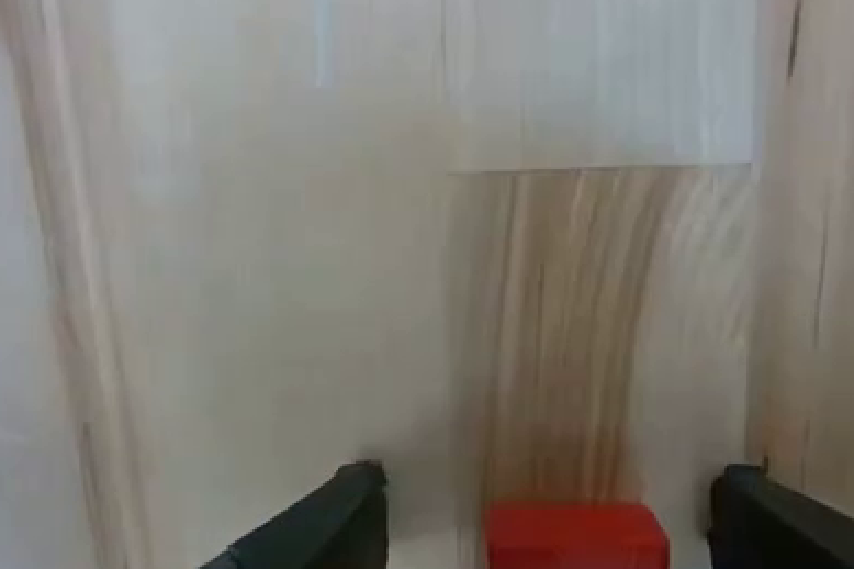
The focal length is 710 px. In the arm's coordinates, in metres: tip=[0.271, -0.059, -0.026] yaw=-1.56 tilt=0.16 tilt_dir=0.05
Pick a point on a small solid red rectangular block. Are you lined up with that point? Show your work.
Small solid red rectangular block: pixel (580, 556)
Where the gripper would land: (552, 491)
Error right in the image: about 0.001 m
Error up in the image: about 0.002 m
Image right, in the arm's axes = (cos(yaw), sin(yaw)) = (cos(-1.56), sin(-1.56)) = (0.011, -1.000)
Image up, in the arm's axes = (-sin(yaw), cos(yaw)) = (1.000, 0.011)
Move = error right * image right + error up * image up = 0.001 * (0.011, -1.000) + 0.002 * (1.000, 0.011) = (0.002, -0.001) m
New position = tip + move = (0.271, -0.059) + (0.002, -0.001) = (0.273, -0.060) m
Length of the move = sqrt(0.002^2 + (-0.001)^2) = 0.002 m
Lined up (within 0.02 m)? 0.002 < 0.02, so yes
